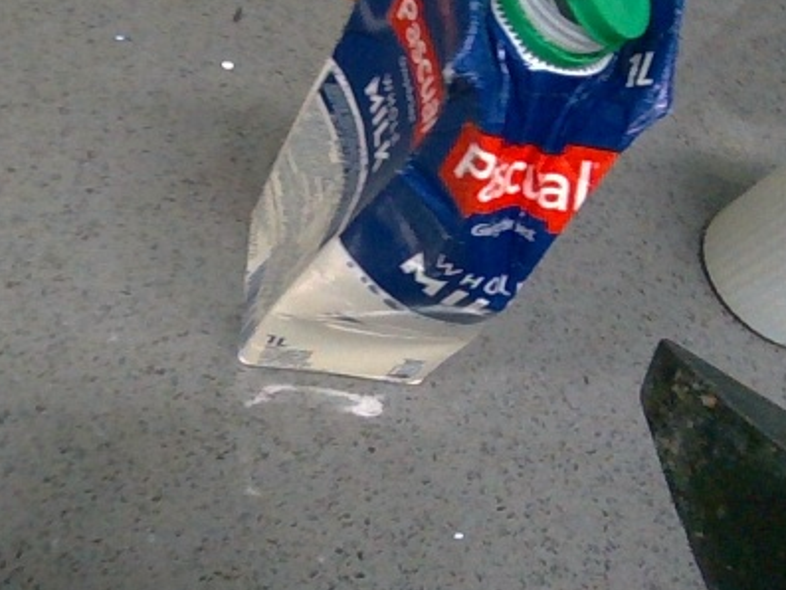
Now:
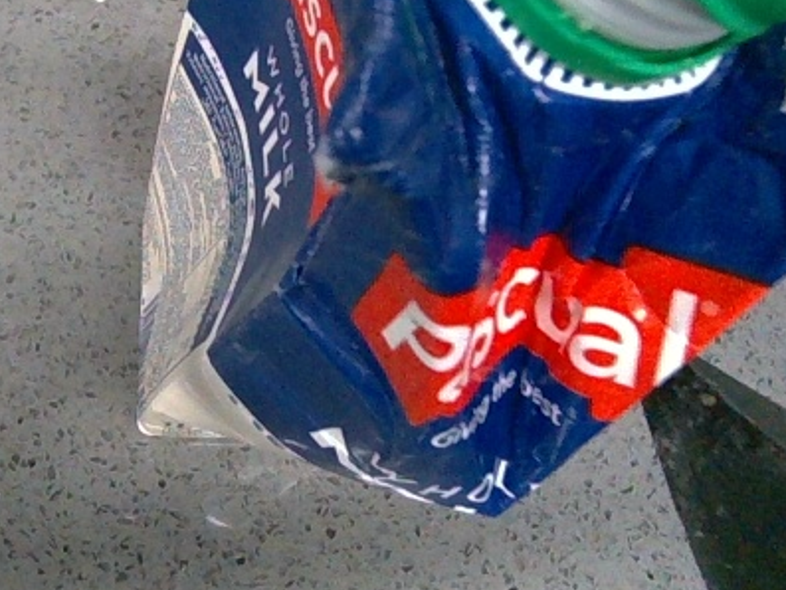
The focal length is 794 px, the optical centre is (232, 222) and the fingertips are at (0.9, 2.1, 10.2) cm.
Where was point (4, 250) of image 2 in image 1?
[151, 227]
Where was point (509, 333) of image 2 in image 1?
[512, 195]
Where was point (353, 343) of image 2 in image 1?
[437, 190]
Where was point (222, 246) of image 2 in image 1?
[337, 199]
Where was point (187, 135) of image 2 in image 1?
[312, 140]
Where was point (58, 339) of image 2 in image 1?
[185, 292]
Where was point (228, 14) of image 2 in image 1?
[360, 58]
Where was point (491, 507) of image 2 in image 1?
[497, 302]
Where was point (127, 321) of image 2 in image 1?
[235, 286]
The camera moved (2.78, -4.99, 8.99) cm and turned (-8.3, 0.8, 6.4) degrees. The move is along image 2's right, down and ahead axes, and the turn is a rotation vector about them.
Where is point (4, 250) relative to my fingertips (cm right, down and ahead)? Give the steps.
Match in image 1: (151, 227)
Lens distortion: small
With the camera's turn undone = (151, 227) rotated by (8.3, -0.8, -6.4) degrees = (134, 121)
Disparity in x = 134 - 4 = 130 px
Pixels from centre = 134 - 232 = -98 px
Depth = (focal length · move right - pixels from centre · move ahead) / disparity = (794 · 2.78 - (-98) · 8.99) / 130 = (2207.32 - (-881.02)) / 130 = 3088.34 / 130 = 23.8 cm
Right of the camera = (x - centre x) · depth / focal length = (4 - 232) · 23.8 / 794 = -6.8 cm
Down from the camera = (y - centre y) · depth / focal length = (250 - 222) · 23.8 / 794 = 0.8 cm
From the fingertips = (right, down, depth) - fingertips = (-6.8, 0.8, 23.8) - (0.9, 2.1, 10.2) = (-7.7, -1.3, 13.6) cm
Would the fingertips close on that exact spot? no
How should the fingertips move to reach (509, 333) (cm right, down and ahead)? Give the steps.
Match in image 1: (512, 195)
Lens distortion: small
With the camera's turn undone = (512, 195) rotated by (8.3, -0.8, -6.4) degrees = (493, 48)
Disparity in y = 48 - 333 = -285 px
Pixels from centre = 48 - 222 = -174 px
Depth = (focal length · move down - pixels from centre · move ahead) / disparity = (794 · (-4.99) - (-174) · 8.99) / (-285) = (-3962.06 - (-1564.26)) / (-285) = -2397.8 / (-285) = 8.4 cm
Right of the camera = (x - centre x) · depth / focal length = (509 - 232) · 8.4 / 794 = 2.9 cm
Down from the camera = (y - centre y) · depth / focal length = (333 - 222) · 8.4 / 794 = 1.2 cm
From the fingertips = (right, down, depth) - fingertips = (2.9, 1.2, 8.4) - (0.9, 2.1, 10.2) = (2.0, -0.9, -1.8) cm
Would the fingertips close on that exact spot? maybe
